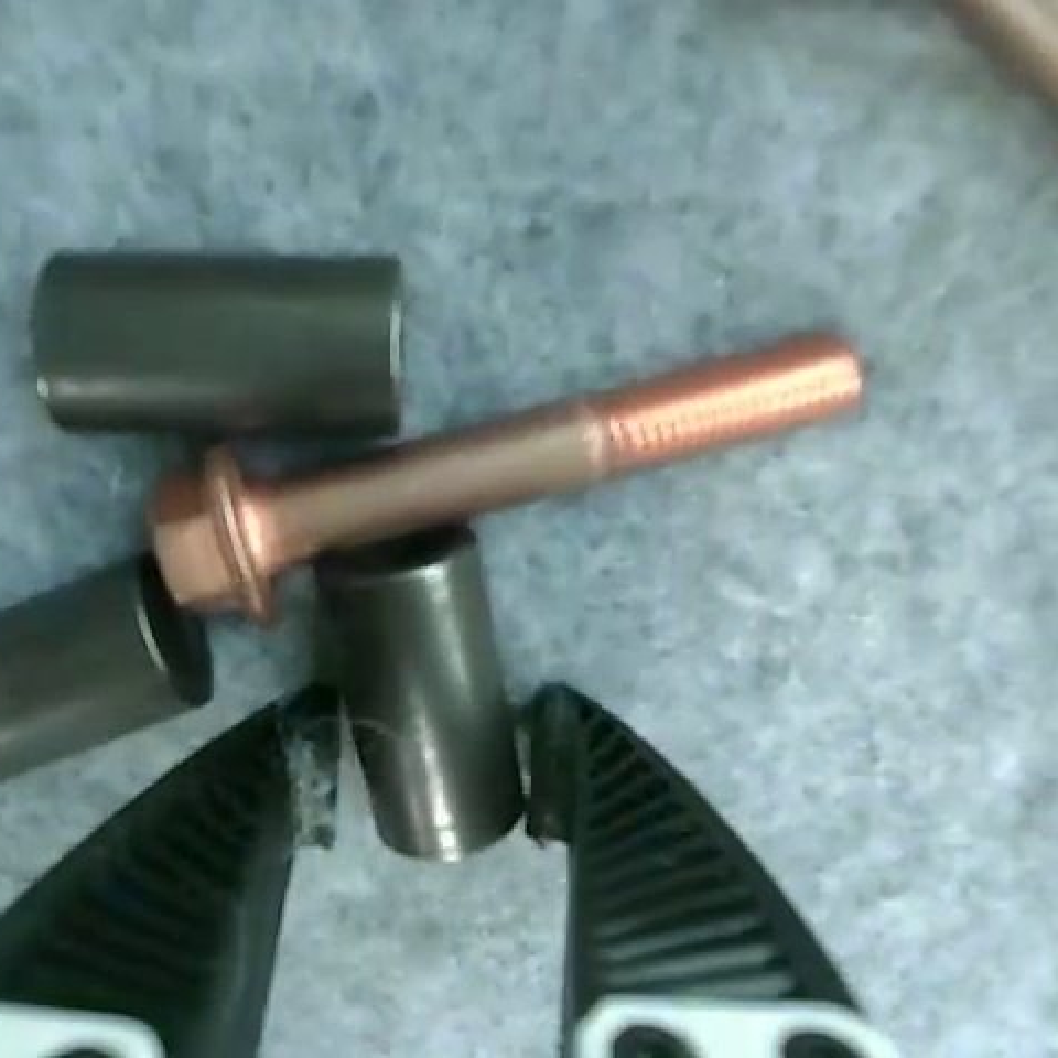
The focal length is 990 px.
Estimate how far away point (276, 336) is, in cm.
9.4
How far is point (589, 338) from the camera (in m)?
0.107
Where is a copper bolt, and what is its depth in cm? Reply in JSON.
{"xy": [225, 530], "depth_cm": 9.8}
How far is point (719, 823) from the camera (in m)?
0.098
